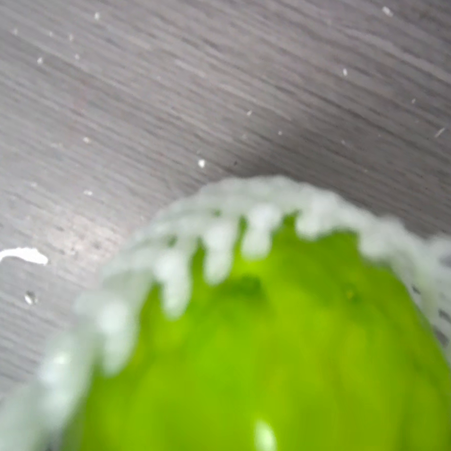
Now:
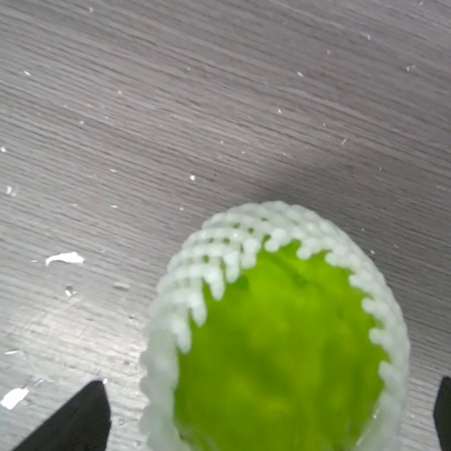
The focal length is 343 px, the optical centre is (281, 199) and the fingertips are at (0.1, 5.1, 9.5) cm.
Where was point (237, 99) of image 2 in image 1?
[280, 46]
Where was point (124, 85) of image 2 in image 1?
[104, 5]
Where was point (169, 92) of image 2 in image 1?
[172, 22]
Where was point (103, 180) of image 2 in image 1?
[73, 153]
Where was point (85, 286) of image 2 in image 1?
[51, 294]
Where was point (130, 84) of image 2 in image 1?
[113, 4]
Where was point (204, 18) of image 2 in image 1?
out of view
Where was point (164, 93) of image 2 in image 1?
[164, 24]
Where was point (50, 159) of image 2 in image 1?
out of view
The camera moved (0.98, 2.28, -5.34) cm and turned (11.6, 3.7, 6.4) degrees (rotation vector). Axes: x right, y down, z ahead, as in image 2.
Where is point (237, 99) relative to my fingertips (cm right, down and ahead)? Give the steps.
In image 1: (280, 46)
Lens distortion: small
With the camera's turn undone = (280, 46) rotated by (-11.6, -3.7, -6.4) degrees = (246, 125)
Parallax in y = 125 − 99 = 26 px
Pixels from centre = 125 − 199 = -74 px
Depth = (focal length × move down − pixels from centre × move ahead) ÷ parallax = (343 × 2.28 − (-74) × (-5.34)) ÷ 26 = (782.04 − 395.16) ÷ 26 = 386.88 ÷ 26 = 14.9 cm
Right of the camera ≈ -1.9 cm
Down from the camera ≈ -4.0 cm
Offset = (right, down, depth) − fingertips = (-1.9, -4.0, 14.9) − (0.1, 5.1, 9.5) = (-2.0, -9.1, 5.4) cm
Between the fingers? no
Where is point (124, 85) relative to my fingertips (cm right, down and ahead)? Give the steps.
In image 1: (104, 5)
Lens distortion: small
With the camera's turn undone = (104, 5) rotated by (-11.6, -3.7, -6.4) degrees = (75, 103)
Parallax in x = 75 − 124 = -49 px
Pixels from centre = 75 − 281 = -206 px
Depth = (focal length × move right − pixels from centre × move ahead) ÷ parallax = (343 × 0.98 − (-206) × (-5.34)) ÷ (-49) = (336.14 − 1100.04) ÷ (-49) = -763.9 ÷ (-49) = 15.6 cm
Right of the camera ≈ -7.1 cm
Down from the camera ≈ -4.8 cm
Offset = (right, down, depth) − fingertips = (-7.1, -4.8, 15.6) − (0.1, 5.1, 9.5) = (-7.2, -9.9, 6.1) cm
Between the fingers? no
